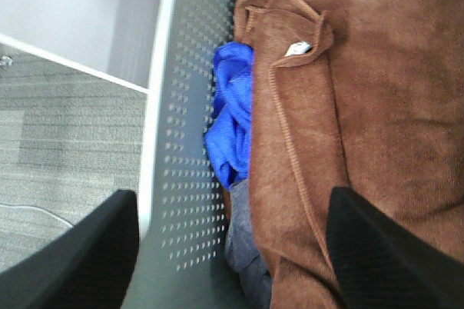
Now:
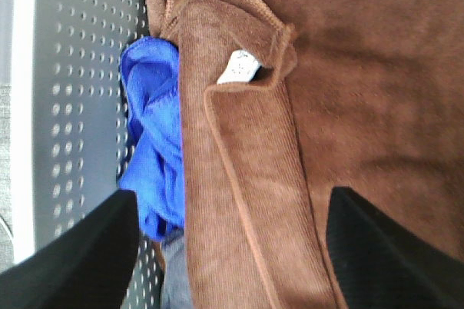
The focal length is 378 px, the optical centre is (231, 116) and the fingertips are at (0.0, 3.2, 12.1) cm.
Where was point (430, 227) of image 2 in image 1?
[434, 165]
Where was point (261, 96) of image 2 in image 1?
[309, 72]
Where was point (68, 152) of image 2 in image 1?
[178, 112]
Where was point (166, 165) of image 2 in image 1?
[238, 127]
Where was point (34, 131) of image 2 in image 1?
[162, 91]
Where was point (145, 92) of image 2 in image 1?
[228, 75]
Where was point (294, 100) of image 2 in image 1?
[334, 77]
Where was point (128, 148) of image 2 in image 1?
[212, 119]
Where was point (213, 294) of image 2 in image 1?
[266, 210]
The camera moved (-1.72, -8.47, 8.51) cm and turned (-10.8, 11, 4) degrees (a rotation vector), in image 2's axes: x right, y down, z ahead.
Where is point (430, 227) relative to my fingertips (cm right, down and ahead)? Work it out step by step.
In image 1: (434, 165)
Lens distortion: small
Corrected for the turn = (434, 165) rotated by (10.8, -11, -4) degrees = (348, 82)
Shift in y = 82 - 227 = -145 px
Pixels from centre = 82 - 116 = -34 px
Depth = (focal length · move down - pixels from centre · move ahead) / shift = (378 · (-8.47) - (-34) · 8.51) / (-145) = (-3201.66 - (-289.34)) / (-145) = -2912.32 / (-145) = 20.1 cm
Right of the camera = (x - centre x) · depth / focal length = (430 - 231) · 20.1 / 378 = 10.6 cm
Down from the camera = (y - centre y) · depth / focal length = (227 - 116) · 20.1 / 378 = 5.9 cm
Offset = (right, down, depth) - fingertips = (10.6, 5.9, 20.1) - (0.0, 3.2, 12.1) = (10.6, 2.7, 8.0) cm
Is that point where the fingertips would close? no
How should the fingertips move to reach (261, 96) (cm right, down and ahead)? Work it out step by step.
In image 1: (309, 72)
Lens distortion: small
Corrected for the turn = (309, 72) rotated by (10.8, -11, -4) degrees = (231, -4)
Shift in y = -4 - 96 = -100 px
Pixels from centre = -4 - 116 = -120 px
Depth = (focal length · move down - pixels from centre · move ahead) / shift = (378 · (-8.47) - (-120) · 8.51) / (-100) = (-3201.66 - (-1021.2)) / (-100) = -2180.46 / (-100) = 21.8 cm
Right of the camera = (x - centre x) · depth / focal length = (261 - 231) · 21.8 / 378 = 1.7 cm
Down from the camera = (y - centre y) · depth / focal length = (96 - 116) · 21.8 / 378 = -1.2 cm
Offset = (right, down, depth) - fingertips = (1.7, -1.2, 21.8) - (0.0, 3.2, 12.1) = (1.7, -4.4, 9.7) cm
Is that point where the fingertips would close? no
